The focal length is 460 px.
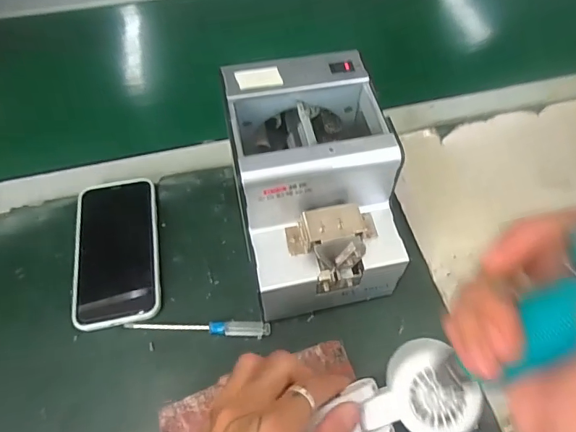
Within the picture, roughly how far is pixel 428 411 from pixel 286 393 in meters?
0.095

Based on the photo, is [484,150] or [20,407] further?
[484,150]

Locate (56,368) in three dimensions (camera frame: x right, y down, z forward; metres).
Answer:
(-0.190, 0.125, 0.403)

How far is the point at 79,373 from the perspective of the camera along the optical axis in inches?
15.78

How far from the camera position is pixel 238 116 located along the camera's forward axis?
1.259 ft

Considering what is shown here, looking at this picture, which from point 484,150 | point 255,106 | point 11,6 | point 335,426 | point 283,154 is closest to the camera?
point 335,426

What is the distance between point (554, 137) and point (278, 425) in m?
0.459

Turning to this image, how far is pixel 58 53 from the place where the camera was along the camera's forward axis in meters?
0.865

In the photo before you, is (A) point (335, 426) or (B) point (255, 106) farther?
(B) point (255, 106)

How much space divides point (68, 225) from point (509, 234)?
40.8 centimetres

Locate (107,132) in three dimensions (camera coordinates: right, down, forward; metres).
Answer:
(-0.366, -0.174, 0.947)

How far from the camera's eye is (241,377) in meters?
0.314

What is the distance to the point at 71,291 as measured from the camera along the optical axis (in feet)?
1.417

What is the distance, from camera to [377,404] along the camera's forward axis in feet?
1.043

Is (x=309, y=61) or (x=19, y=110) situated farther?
(x=19, y=110)

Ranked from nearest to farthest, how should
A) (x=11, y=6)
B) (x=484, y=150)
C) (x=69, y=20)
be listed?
(x=484, y=150)
(x=11, y=6)
(x=69, y=20)

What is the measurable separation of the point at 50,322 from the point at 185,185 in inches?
6.82

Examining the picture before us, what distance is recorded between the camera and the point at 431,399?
0.305 m

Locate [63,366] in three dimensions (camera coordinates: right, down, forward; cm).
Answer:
(-18.5, 12.3, 40.3)

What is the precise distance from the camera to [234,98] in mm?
368

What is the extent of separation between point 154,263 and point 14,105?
52.3 cm

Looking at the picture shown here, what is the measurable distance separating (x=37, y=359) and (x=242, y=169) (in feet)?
0.801

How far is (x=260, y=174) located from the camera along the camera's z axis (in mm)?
329
